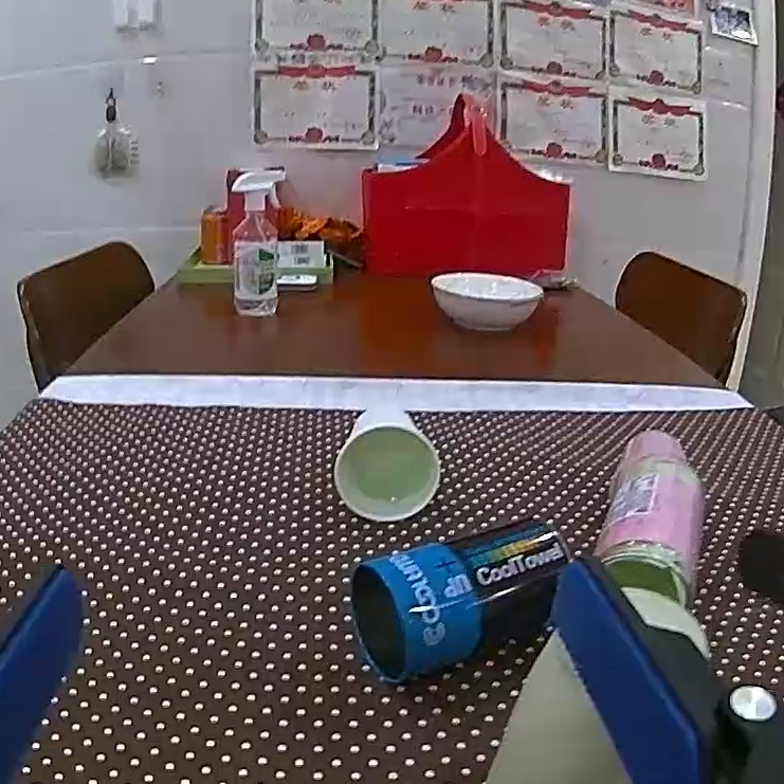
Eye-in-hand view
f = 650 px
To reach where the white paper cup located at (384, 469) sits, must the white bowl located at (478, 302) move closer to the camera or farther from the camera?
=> closer
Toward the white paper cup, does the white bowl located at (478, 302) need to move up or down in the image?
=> down
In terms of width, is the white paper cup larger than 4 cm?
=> Yes.
